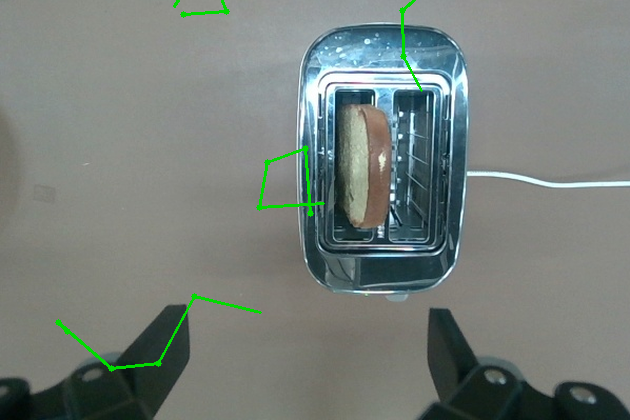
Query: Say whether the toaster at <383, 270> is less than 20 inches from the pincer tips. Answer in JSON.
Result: {"value": true}
